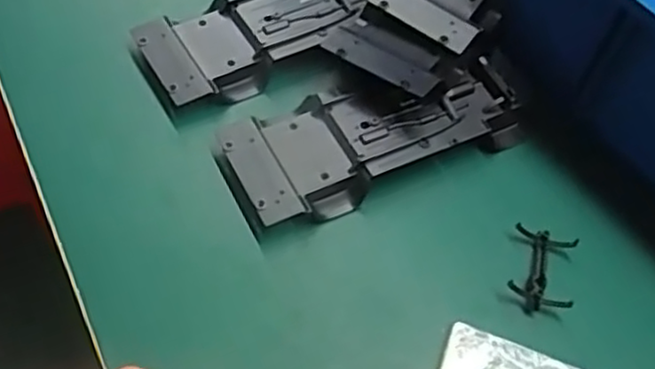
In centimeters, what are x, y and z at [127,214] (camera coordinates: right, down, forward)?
(-11.2, 1.7, 39.3)

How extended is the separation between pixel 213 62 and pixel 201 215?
10.2 centimetres

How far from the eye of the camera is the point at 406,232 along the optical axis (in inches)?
15.67

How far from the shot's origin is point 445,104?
428 millimetres

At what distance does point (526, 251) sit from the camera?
39.9 centimetres

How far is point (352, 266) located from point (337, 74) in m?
0.139

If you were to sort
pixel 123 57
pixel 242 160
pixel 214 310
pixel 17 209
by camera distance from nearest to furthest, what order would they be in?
pixel 214 310
pixel 242 160
pixel 123 57
pixel 17 209

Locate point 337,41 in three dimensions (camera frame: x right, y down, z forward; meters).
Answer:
(0.006, -0.087, 0.426)

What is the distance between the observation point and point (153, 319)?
14.10 inches

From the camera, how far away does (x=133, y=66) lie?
0.445m

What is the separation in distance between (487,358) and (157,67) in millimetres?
259

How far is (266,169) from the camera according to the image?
39.6 cm

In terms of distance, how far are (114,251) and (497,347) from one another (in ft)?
0.686

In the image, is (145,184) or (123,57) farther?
(123,57)

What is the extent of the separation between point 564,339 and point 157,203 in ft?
0.775

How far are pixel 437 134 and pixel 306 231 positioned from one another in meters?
0.098

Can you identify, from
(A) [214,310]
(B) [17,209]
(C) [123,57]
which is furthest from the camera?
(B) [17,209]

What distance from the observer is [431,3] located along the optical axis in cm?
44.4

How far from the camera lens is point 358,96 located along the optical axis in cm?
42.7

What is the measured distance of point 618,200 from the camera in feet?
1.449

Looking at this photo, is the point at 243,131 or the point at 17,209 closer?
the point at 243,131

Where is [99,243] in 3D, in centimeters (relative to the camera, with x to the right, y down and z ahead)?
(-12.3, 3.2, 37.9)

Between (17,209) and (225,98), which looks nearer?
(225,98)
